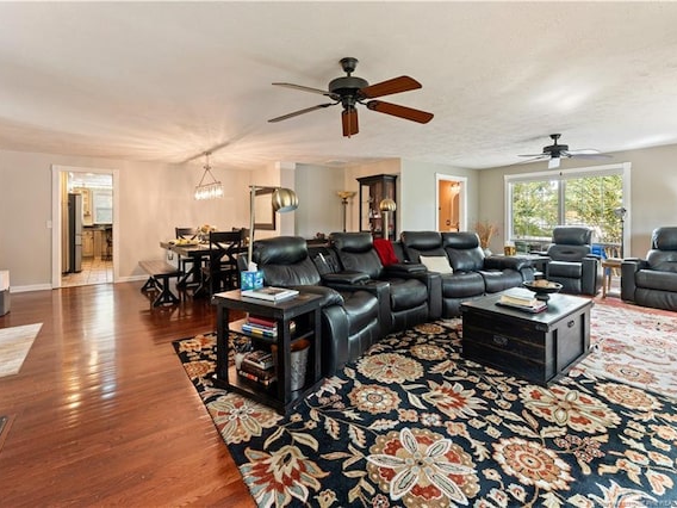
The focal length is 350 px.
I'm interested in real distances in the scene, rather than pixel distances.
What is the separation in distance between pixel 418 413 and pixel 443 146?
15.1 ft

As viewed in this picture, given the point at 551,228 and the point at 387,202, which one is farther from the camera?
the point at 551,228

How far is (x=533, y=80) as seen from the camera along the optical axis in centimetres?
298

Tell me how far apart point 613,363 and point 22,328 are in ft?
18.9

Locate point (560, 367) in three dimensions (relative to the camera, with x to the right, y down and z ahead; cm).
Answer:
(168, 86, 266)

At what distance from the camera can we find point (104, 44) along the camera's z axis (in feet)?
7.54

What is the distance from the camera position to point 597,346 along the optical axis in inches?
128

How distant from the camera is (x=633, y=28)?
218cm

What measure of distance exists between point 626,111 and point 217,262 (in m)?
5.48

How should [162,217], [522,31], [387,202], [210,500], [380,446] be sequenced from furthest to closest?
1. [162,217]
2. [387,202]
3. [522,31]
4. [380,446]
5. [210,500]

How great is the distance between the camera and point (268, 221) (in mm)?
7590

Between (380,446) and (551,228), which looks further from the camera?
(551,228)

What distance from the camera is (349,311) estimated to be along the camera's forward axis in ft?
9.27

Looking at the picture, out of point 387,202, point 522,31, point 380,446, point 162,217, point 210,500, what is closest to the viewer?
point 210,500

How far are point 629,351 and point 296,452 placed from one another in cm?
314

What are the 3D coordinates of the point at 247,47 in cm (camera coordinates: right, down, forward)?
(-61, -138, 234)

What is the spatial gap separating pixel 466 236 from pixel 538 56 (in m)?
2.95

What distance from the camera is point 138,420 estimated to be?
209 centimetres

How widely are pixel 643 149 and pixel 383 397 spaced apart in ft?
21.8

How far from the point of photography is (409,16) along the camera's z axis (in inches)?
79.4

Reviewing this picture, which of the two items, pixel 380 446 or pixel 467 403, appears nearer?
pixel 380 446

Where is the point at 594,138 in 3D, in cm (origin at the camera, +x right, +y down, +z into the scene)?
(381, -171, 523)

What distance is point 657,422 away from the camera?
6.65ft
